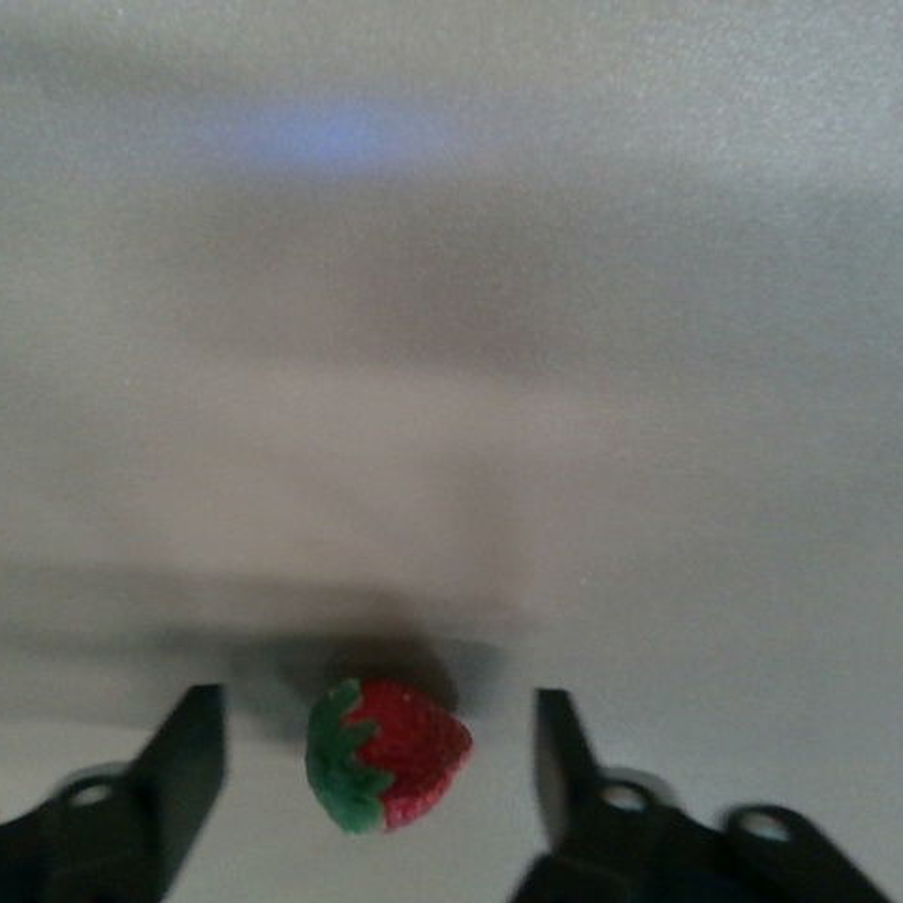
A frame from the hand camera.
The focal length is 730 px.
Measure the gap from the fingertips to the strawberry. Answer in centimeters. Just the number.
2.1
